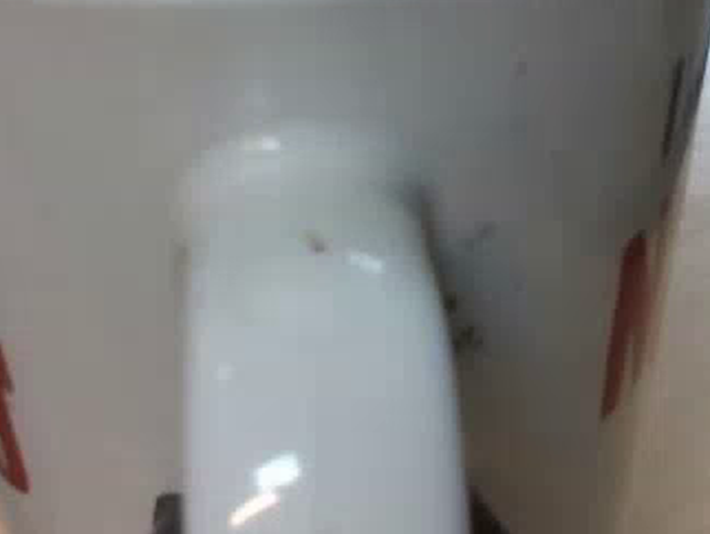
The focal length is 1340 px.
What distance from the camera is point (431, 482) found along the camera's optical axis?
81mm

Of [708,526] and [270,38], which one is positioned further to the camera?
[708,526]

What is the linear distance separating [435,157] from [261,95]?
16 mm

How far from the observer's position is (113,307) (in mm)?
113

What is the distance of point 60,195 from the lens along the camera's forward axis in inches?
4.14

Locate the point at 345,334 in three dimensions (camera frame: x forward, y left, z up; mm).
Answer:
(84, 1, -4)

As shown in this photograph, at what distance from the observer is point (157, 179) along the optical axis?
4.00 inches

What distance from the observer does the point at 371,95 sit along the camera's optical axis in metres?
0.098

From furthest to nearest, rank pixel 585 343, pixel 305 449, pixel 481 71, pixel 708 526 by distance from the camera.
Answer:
pixel 708 526, pixel 585 343, pixel 481 71, pixel 305 449

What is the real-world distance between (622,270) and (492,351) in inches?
0.68

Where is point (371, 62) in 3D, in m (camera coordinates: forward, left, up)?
(0.097, -0.001, 0.015)

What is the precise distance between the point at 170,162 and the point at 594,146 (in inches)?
1.50

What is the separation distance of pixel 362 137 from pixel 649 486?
0.586 feet

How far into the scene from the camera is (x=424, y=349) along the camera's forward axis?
0.086 meters

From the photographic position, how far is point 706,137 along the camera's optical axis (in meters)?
0.324

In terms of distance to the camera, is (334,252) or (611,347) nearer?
(334,252)

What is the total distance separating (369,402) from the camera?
0.267 feet

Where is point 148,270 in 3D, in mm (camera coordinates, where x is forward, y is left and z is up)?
(109, 17, 0)

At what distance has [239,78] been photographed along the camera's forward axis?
0.312ft

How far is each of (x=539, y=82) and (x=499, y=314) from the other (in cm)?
2.5

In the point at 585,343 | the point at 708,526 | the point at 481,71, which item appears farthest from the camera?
the point at 708,526

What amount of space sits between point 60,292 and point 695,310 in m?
0.201
